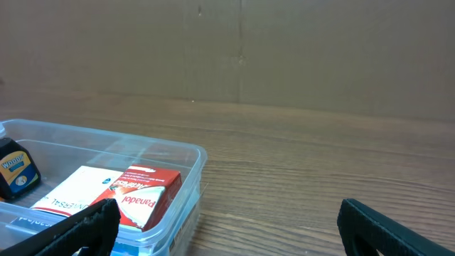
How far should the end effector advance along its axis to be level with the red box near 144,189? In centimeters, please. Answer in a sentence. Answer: The red box near 144,189 lies ahead of the gripper tips, along the gripper axis, by 13.0 cm.
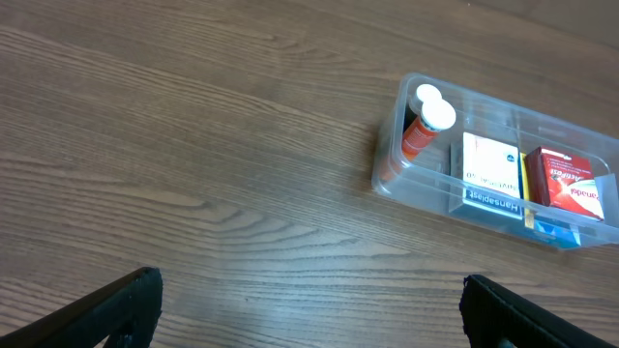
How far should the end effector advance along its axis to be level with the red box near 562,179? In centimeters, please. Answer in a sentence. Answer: The red box near 562,179 lies ahead of the gripper tips, along the gripper axis, by 27.6 cm.
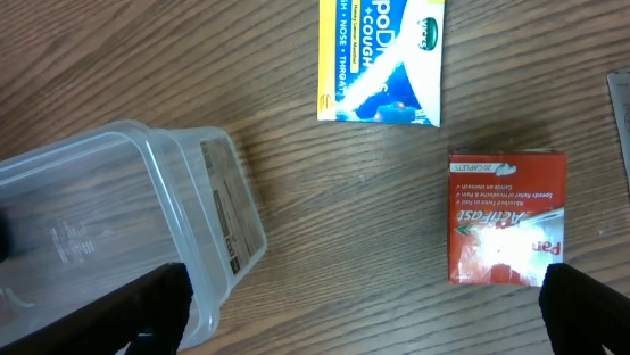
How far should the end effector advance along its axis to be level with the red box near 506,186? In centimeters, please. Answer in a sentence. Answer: The red box near 506,186 lies ahead of the gripper tips, along the gripper axis, by 12.7 cm.
